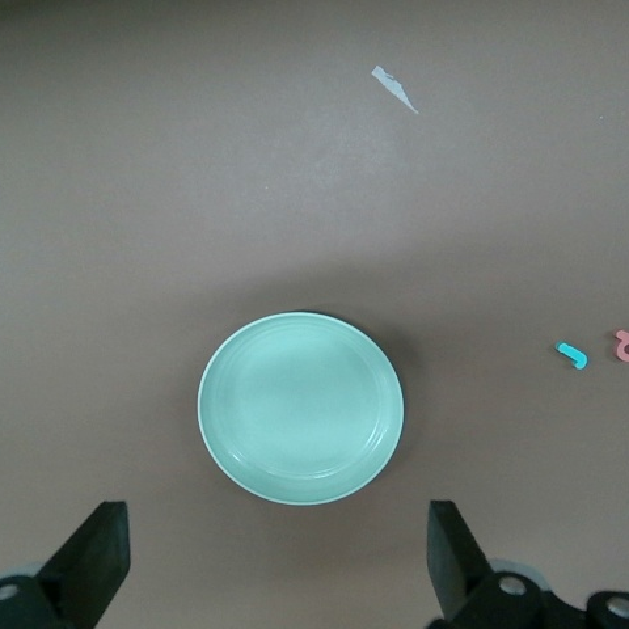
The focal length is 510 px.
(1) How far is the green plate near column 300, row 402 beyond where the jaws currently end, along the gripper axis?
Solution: 0.334 m
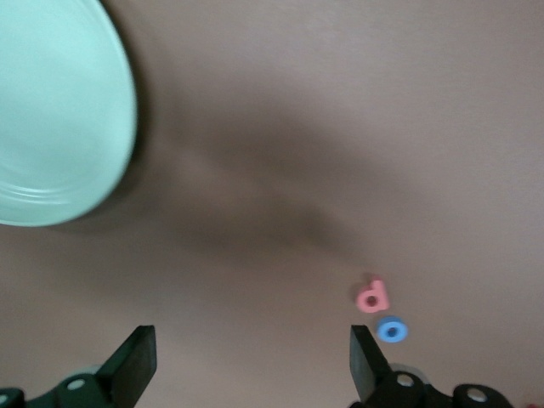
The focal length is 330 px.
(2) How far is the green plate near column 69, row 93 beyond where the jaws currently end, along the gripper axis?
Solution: 0.073 m
